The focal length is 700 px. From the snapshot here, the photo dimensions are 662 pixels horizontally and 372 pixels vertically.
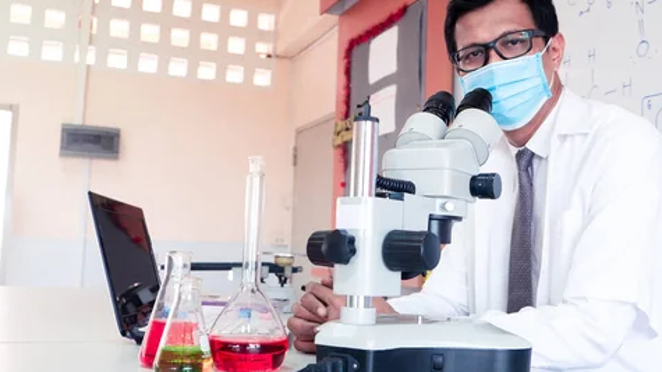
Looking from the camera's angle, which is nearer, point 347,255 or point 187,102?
point 347,255

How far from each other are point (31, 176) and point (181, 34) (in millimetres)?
1460

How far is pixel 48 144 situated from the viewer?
4.94 meters

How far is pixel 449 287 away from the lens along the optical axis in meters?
1.68

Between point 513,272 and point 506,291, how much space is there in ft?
0.28

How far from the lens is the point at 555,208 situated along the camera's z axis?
4.68 ft

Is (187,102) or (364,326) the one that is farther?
(187,102)

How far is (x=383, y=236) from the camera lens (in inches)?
33.7

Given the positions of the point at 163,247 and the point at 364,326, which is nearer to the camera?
the point at 364,326

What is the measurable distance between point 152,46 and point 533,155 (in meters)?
4.13

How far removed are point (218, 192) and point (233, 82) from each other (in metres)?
0.85

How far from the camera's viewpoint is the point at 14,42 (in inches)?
193

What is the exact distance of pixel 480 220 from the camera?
5.36 ft

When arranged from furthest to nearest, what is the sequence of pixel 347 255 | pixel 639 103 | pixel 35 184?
pixel 35 184 → pixel 639 103 → pixel 347 255

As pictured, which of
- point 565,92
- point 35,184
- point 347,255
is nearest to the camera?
point 347,255

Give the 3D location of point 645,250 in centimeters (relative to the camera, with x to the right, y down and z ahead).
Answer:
(53, 11, 118)

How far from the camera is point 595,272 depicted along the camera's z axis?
1.16 m

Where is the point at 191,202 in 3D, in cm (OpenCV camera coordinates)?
(-103, 12, 525)

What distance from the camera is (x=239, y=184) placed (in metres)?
5.36

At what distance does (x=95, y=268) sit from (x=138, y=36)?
1.69m

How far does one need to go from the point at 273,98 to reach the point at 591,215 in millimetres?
4408

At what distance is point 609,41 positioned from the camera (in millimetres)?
2039

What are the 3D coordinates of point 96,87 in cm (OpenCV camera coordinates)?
(-168, -71, 507)
